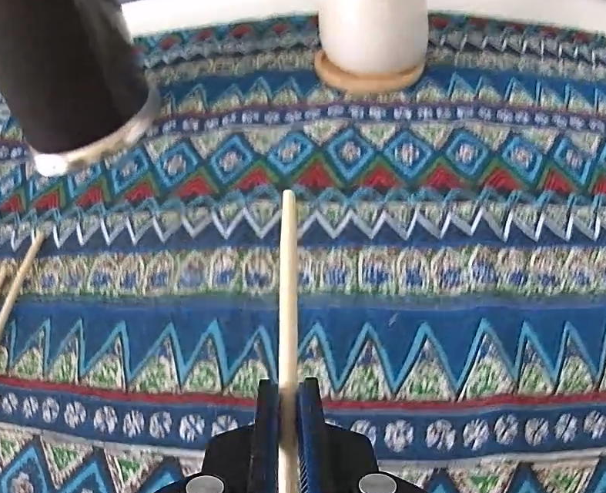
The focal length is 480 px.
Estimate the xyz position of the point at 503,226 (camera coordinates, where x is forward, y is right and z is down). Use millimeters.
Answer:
(235, 106, -11)

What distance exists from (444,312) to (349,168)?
10.7cm

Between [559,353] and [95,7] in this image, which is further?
[95,7]

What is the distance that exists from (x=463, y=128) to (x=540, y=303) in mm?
133

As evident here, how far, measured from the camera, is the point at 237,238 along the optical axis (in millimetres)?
249

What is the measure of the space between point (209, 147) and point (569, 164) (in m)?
0.232

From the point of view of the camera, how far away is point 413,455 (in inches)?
6.63

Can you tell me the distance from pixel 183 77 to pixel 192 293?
8.77 inches

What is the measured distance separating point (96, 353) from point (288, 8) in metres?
0.458

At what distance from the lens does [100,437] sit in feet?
0.603

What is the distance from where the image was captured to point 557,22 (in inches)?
18.33

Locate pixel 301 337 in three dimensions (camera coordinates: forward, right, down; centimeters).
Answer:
(20.8, -0.1, 4.0)

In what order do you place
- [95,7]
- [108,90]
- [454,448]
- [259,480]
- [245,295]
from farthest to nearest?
[108,90] → [95,7] → [245,295] → [454,448] → [259,480]

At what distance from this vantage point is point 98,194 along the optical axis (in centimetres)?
28.8

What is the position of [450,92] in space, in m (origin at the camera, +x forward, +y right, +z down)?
(0.318, 0.106, -0.112)

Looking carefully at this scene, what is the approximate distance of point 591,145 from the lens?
271mm

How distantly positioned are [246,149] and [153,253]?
0.091 meters

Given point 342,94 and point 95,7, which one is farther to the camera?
point 342,94

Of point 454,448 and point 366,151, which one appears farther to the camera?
point 366,151

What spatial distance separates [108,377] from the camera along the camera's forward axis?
203mm

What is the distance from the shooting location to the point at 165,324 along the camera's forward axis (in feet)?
0.718

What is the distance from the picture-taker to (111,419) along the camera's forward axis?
0.189 m

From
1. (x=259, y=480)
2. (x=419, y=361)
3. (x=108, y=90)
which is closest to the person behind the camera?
(x=259, y=480)
